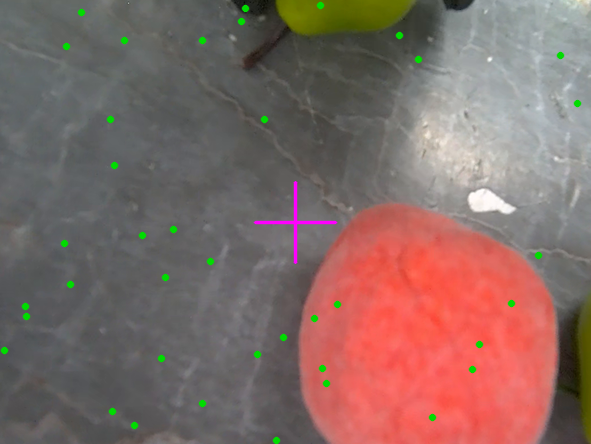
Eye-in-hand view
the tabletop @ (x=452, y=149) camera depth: 9 centimetres
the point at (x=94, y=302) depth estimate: 9 centimetres
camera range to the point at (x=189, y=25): 10 centimetres
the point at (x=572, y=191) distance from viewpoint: 9 centimetres
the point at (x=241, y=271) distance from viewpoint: 9 centimetres
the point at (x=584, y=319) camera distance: 7 centimetres
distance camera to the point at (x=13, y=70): 10 centimetres
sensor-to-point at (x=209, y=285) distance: 9 centimetres
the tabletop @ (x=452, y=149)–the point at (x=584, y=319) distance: 4 centimetres
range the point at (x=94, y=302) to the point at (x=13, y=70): 5 centimetres
